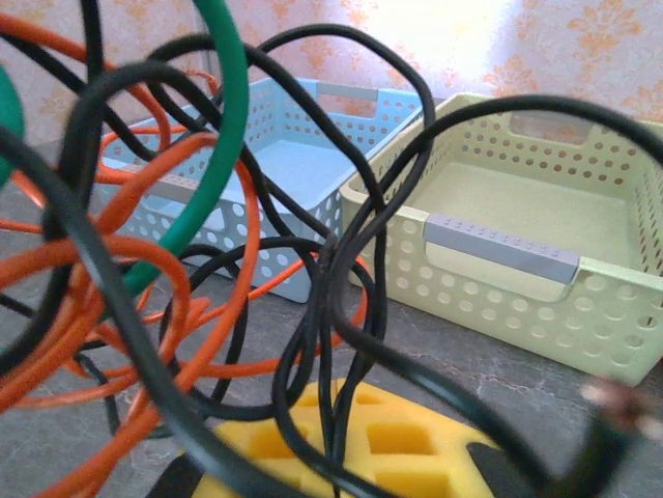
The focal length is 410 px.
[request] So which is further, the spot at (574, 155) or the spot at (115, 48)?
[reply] The spot at (115, 48).
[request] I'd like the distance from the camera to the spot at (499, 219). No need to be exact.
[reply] 38 centimeters.
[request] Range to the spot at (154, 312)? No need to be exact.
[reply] 28 centimeters.
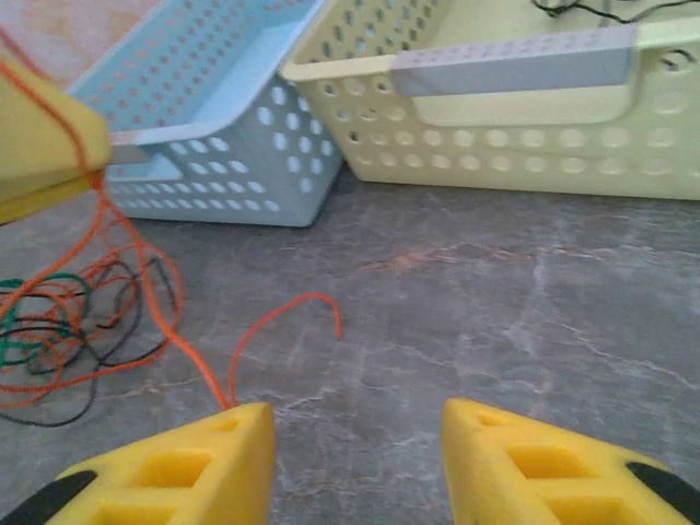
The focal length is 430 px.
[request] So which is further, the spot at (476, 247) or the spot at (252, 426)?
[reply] The spot at (476, 247).
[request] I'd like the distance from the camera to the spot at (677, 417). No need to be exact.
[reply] 13 centimeters.
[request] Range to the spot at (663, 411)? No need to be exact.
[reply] 14 centimeters.
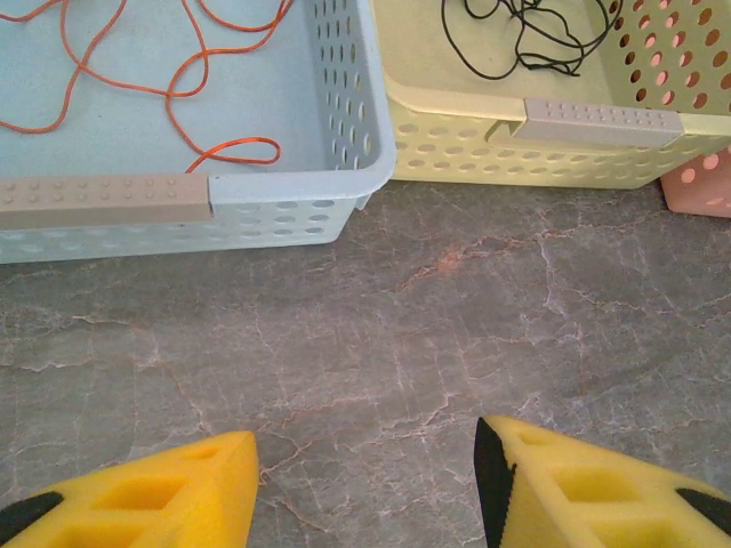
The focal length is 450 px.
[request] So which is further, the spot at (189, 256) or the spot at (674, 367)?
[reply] The spot at (674, 367).
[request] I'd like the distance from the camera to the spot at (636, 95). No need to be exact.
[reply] 30 centimeters.
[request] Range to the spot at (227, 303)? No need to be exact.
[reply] 22 centimeters.
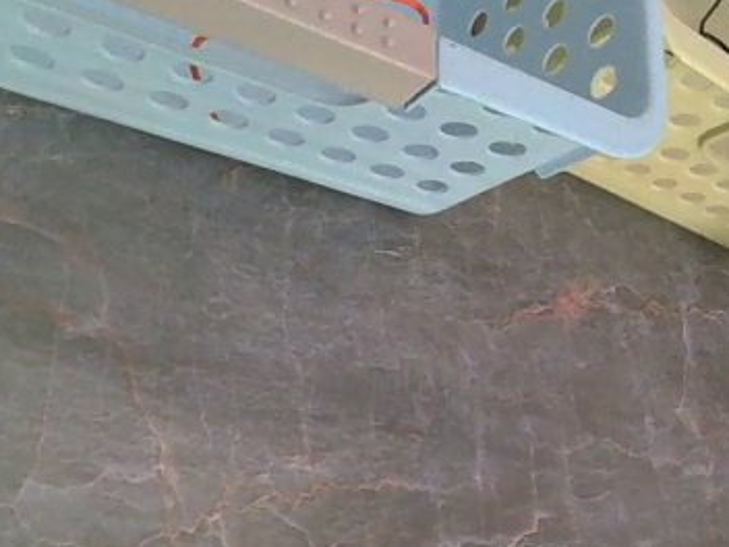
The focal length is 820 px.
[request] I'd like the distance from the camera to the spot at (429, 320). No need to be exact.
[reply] 24 centimeters.
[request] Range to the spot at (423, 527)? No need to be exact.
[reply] 22 centimeters.
